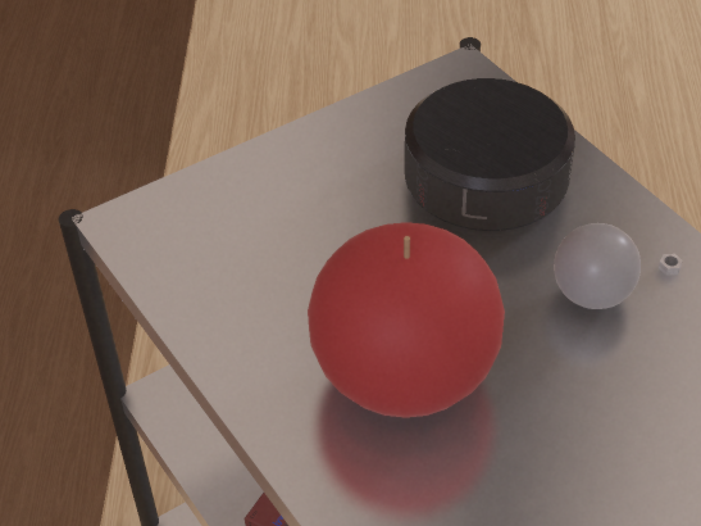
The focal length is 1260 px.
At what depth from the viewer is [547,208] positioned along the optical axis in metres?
0.624

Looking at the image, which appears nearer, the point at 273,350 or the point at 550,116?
the point at 273,350

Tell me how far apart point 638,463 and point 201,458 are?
27.4cm

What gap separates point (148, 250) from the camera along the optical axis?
0.623 meters

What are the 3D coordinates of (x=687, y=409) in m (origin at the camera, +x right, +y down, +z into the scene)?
(0.148, 0.064, 0.548)

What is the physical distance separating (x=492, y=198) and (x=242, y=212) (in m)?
0.128

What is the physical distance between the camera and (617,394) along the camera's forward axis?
555mm

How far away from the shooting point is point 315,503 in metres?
0.519

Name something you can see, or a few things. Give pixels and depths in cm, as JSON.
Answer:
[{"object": "can", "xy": [488, 154], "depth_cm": 61.4}, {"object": "ball", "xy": [597, 266], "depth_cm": 56.2}]

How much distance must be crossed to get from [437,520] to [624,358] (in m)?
0.122

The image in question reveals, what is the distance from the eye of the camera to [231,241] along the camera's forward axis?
2.053 ft

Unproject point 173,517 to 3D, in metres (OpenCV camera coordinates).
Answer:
(-0.119, 0.171, 0.847)

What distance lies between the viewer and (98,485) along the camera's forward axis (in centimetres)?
184.1

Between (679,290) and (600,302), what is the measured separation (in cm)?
5.1

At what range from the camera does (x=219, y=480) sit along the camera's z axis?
2.288 feet

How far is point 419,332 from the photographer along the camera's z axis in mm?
496
